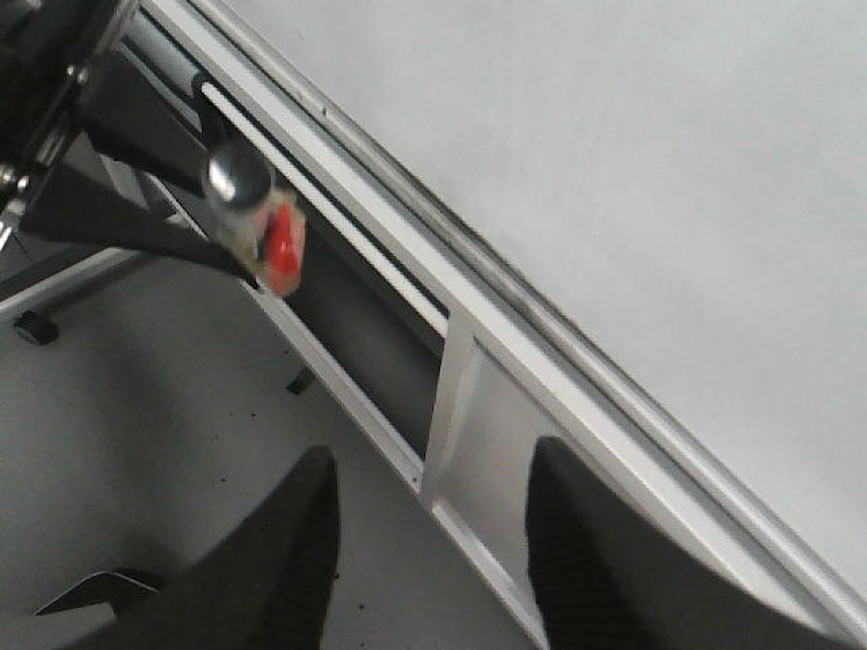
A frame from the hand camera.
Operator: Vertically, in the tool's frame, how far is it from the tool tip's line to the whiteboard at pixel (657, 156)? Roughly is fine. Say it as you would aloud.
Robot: four centimetres up
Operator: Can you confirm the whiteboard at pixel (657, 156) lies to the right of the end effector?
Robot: yes
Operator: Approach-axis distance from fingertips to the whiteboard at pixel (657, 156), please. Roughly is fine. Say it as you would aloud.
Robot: eleven centimetres
